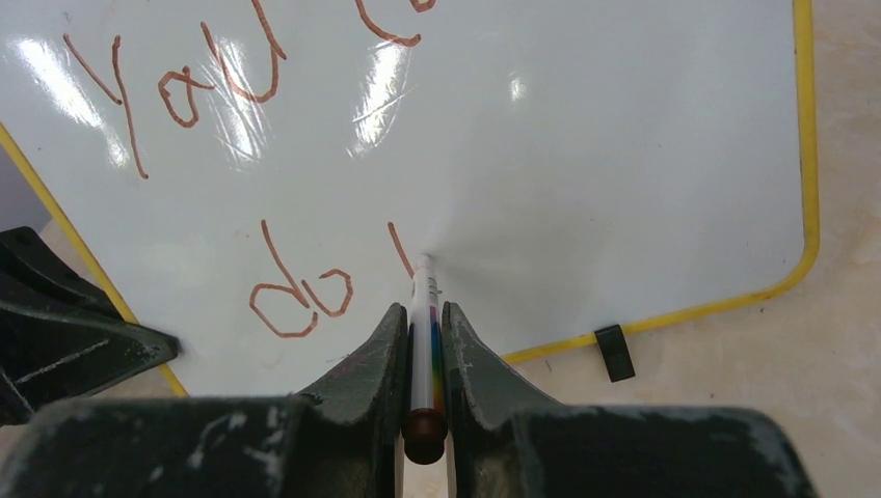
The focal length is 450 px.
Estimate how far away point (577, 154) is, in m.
0.20
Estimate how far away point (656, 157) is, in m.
0.20
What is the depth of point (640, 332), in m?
0.26
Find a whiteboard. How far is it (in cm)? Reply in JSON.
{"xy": [561, 134], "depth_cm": 20.1}
